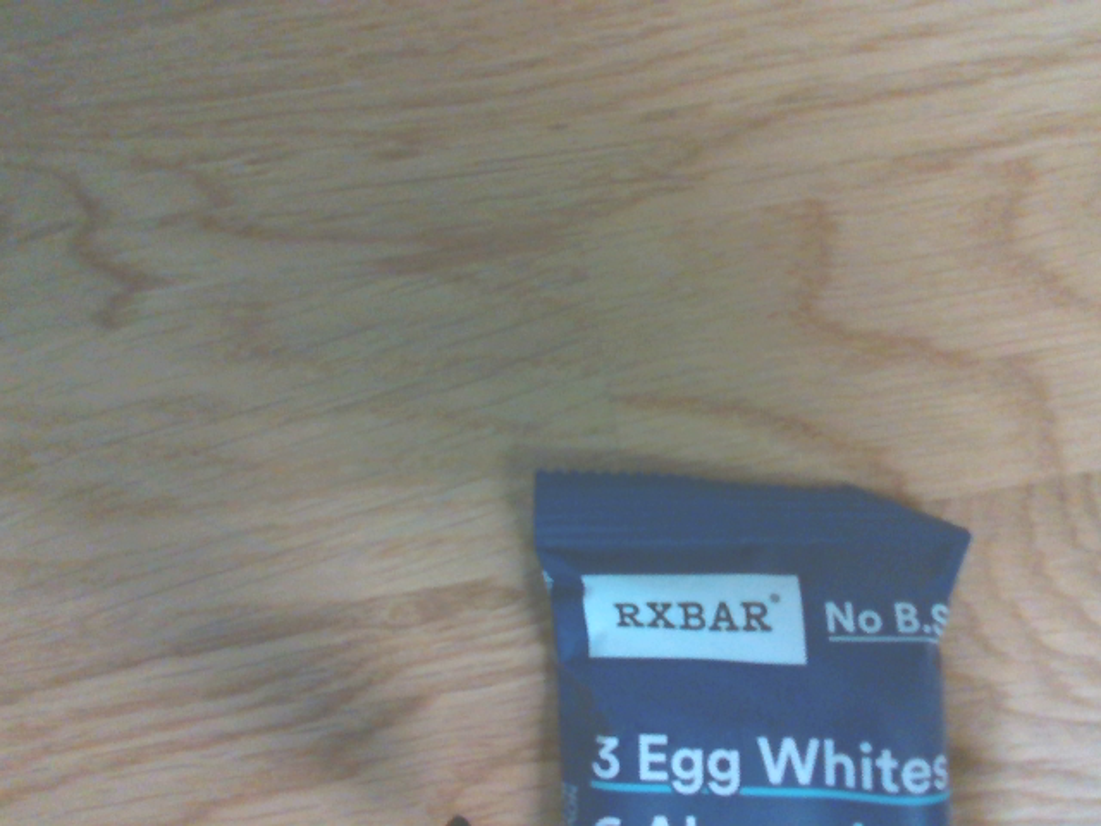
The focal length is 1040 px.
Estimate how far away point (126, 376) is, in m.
0.189
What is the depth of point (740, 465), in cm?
18.5
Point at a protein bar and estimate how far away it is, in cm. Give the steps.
Location: (757, 670)
Opposite edges: (556, 647), (939, 663)
Size in the image = sqrt((939 - 556)**2 + (663 - 647)**2) = 383 px
Actual size ~ 6.3 cm
Depth = focal length * actual size / size in the image = 1040 * 6.3 / 383 = 17.1 cm
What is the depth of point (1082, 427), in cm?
18.4
